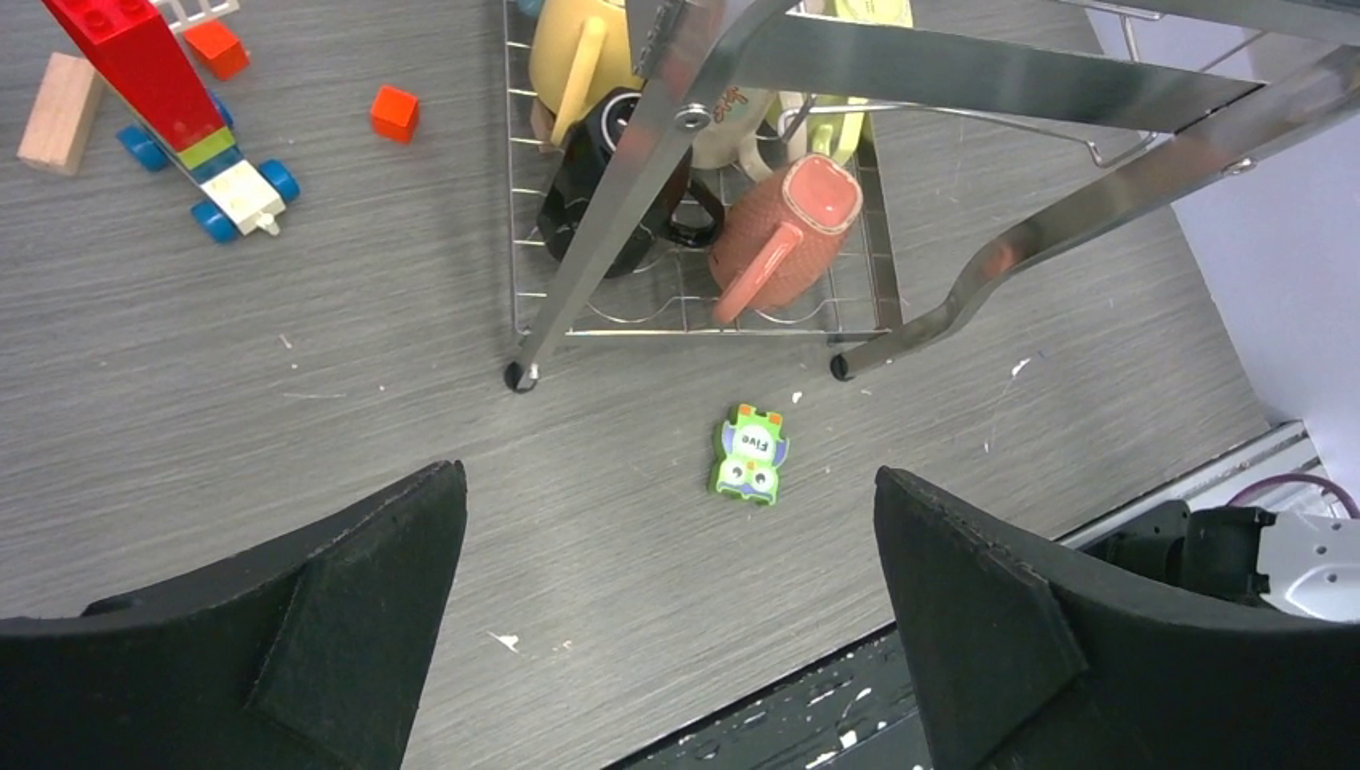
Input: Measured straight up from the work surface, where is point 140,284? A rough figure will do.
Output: around 0 cm
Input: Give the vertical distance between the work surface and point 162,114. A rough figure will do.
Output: around 10 cm
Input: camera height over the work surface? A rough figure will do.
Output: around 50 cm
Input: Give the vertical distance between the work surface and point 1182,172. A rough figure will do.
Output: around 34 cm
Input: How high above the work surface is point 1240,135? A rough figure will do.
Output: around 36 cm
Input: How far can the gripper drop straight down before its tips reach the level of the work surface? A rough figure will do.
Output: around 35 cm
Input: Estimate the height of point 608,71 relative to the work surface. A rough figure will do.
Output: around 12 cm
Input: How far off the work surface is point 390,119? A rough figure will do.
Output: around 2 cm
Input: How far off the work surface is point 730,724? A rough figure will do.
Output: around 0 cm
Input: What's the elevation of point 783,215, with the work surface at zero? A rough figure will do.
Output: around 14 cm
